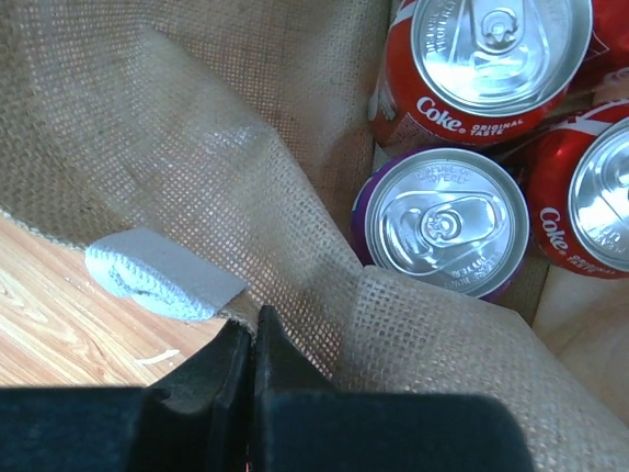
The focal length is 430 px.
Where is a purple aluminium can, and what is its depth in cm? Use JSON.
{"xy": [439, 216], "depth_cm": 15.1}
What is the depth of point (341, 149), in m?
0.23
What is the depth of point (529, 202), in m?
0.16
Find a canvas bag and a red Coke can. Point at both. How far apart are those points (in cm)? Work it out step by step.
Canvas bag: at (204, 121), depth ≈ 17.7 cm
Red Coke can: at (576, 164), depth ≈ 14.2 cm
Offset across the image ≈ 13.3 cm
Depth offset = 17.7 - 14.2 = 3.5 cm
Straight-line distance = sqrt(offset across the image^2 + depth offset^2) = sqrt(13.3^2 + 3.5^2) = 13.8 cm
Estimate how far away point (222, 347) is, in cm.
10.2
